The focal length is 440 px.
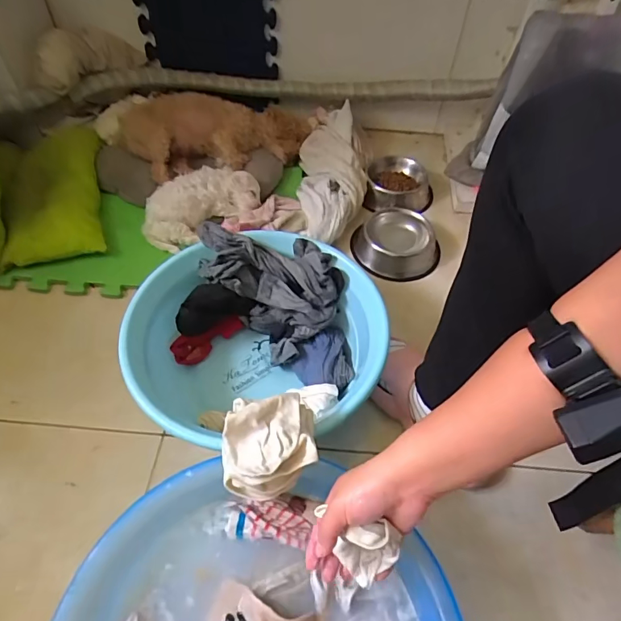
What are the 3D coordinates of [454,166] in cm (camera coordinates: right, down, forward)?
(31.8, -31.8, 96.5)

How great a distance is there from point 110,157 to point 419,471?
2.973 feet

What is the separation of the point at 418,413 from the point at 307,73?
103.3 cm

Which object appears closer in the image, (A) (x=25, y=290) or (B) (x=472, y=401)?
(B) (x=472, y=401)

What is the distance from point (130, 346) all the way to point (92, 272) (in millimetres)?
300

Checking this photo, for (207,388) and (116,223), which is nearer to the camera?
(207,388)

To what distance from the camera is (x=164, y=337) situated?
25.52 inches

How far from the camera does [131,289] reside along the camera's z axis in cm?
77.4

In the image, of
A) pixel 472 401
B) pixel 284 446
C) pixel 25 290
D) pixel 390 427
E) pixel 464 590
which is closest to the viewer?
pixel 472 401

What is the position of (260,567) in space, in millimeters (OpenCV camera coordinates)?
(-52, 269, 459)

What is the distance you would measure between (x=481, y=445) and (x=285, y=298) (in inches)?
14.91

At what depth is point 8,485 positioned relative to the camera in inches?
22.59

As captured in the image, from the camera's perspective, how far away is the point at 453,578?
0.516m

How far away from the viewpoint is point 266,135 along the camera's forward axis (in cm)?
96.8

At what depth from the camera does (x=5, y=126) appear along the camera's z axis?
94.1 cm

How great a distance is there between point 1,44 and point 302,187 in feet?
2.085

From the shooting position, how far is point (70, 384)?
67.6 centimetres

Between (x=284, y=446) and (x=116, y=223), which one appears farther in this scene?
(x=116, y=223)

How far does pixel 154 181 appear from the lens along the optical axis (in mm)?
888

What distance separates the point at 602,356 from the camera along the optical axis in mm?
302

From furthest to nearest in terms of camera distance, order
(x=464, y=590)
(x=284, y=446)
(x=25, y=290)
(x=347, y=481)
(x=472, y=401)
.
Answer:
(x=25, y=290) → (x=464, y=590) → (x=284, y=446) → (x=347, y=481) → (x=472, y=401)

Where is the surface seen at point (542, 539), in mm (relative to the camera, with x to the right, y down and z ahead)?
(285, 281, 538)

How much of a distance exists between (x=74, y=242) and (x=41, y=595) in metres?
0.539
